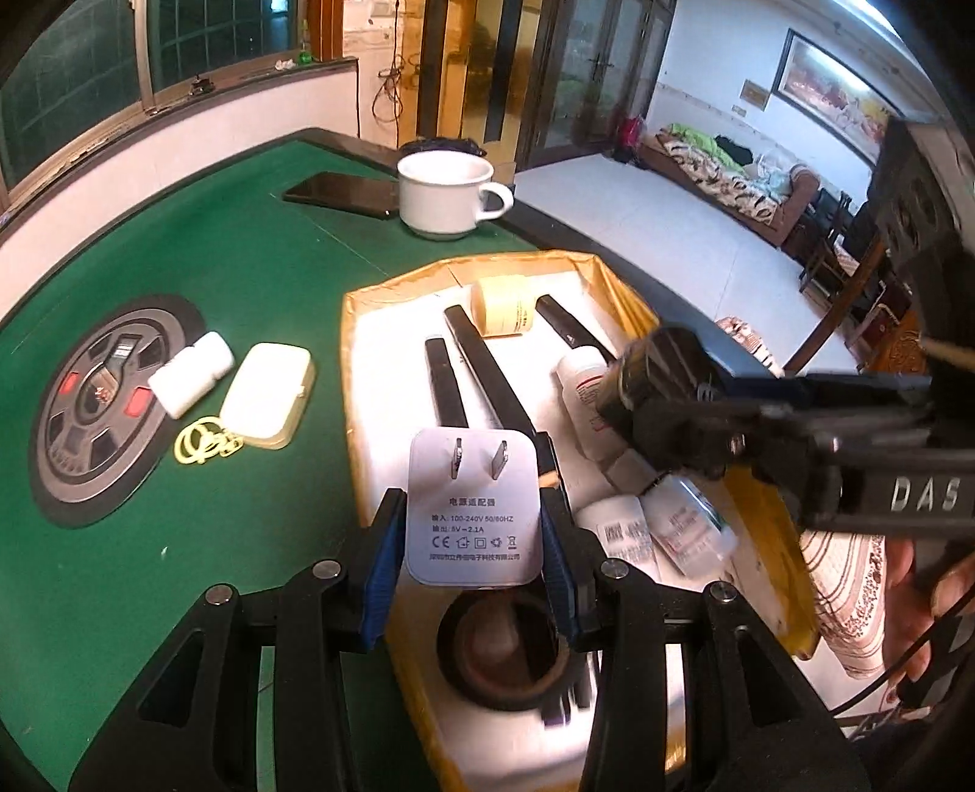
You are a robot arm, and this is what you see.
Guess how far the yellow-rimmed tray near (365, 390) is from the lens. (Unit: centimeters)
22.1 cm
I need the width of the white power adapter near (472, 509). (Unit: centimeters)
3.9 cm
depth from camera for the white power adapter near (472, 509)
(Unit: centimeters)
10.6 cm
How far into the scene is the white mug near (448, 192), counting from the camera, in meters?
0.290 m
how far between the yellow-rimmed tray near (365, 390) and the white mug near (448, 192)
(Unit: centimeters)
19.4 cm
